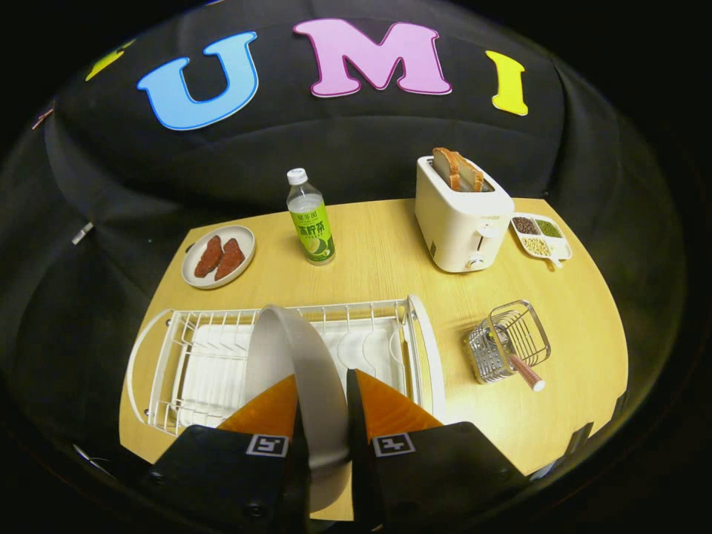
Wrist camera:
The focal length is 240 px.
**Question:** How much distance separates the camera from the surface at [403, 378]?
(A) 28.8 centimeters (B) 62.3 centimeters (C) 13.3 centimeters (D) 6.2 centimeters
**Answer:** A

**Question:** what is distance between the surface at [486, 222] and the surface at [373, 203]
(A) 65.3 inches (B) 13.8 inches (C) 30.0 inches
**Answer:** B

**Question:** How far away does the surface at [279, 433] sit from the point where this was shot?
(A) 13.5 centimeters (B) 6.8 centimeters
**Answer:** B

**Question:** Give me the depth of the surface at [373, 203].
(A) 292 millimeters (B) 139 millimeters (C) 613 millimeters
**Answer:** C

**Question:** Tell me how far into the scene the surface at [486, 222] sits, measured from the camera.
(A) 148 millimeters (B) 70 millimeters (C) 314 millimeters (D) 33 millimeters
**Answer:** C

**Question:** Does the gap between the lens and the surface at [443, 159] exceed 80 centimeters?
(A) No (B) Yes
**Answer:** A

